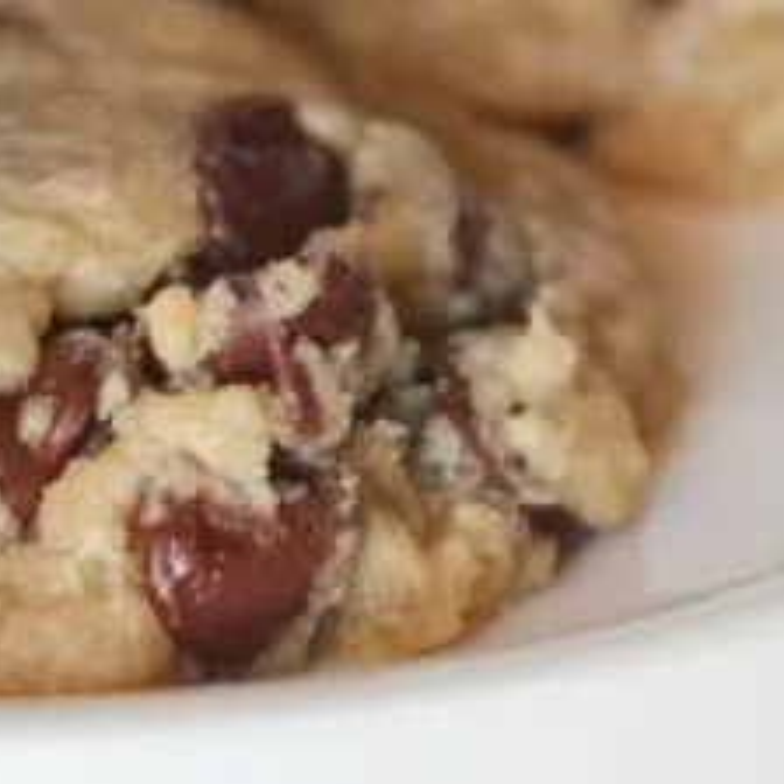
Q1. Looking at this photo, is the surface at column 8, row 754 or the surface at column 40, row 54 farther from where the picture was taken? Return JSON.
A1. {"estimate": "surface at column 40, row 54"}

Q2. What's the range from the camera to the chocolate chip at column 236, row 568, in cm? Return JSON.
A2. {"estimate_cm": 26.5}

Q3. What depth does the camera see the surface at column 169, row 372 at, in cm? Return JSON.
A3. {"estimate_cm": 27.1}

